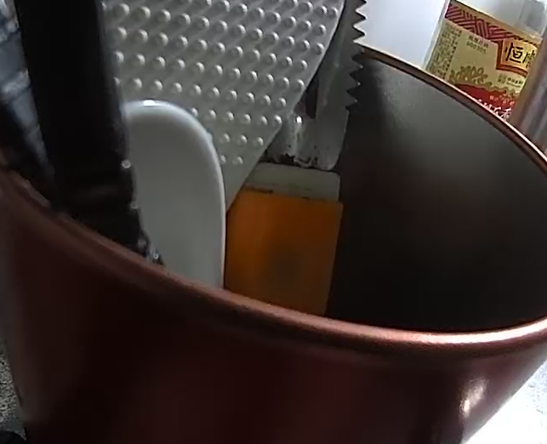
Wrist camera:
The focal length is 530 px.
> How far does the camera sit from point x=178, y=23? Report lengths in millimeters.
80 millimeters
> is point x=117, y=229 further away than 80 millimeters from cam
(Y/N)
N
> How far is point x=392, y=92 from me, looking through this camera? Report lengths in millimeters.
108 millimeters
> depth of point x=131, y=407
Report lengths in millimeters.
51 millimeters
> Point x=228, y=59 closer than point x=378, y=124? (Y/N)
Y
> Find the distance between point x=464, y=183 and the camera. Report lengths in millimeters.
98 millimeters
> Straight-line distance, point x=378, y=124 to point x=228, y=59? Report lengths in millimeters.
40 millimeters
